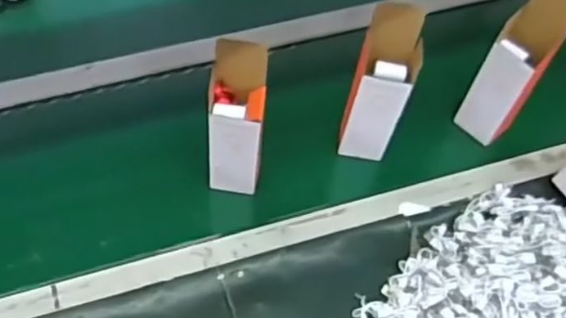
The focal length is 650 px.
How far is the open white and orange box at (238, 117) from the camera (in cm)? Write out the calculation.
Edges: (241, 40), (229, 192)
Actual size ≈ 19.7 cm
Size in the image = √((241 − 229)² + (192 − 40)²) = 152 px
Depth = focal length × actual size / size in the image = 650 × 19.7 / 152 = 84.2 cm
